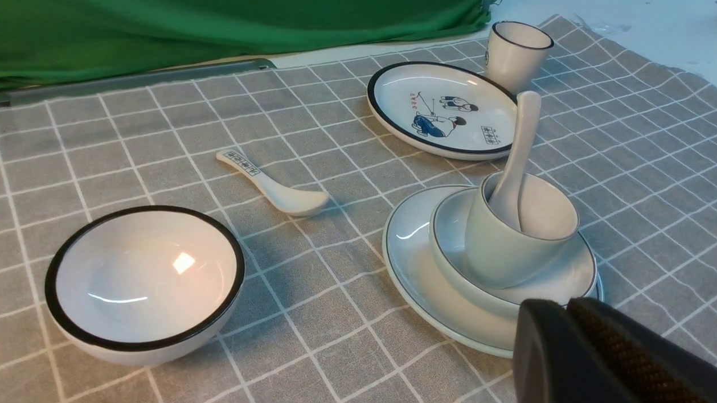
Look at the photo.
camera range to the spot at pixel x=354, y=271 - 409 mm
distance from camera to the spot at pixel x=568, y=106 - 684 mm
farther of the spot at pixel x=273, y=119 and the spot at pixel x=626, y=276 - the spot at pixel x=273, y=119
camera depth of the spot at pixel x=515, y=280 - 389 mm
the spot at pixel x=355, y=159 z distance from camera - 521 mm
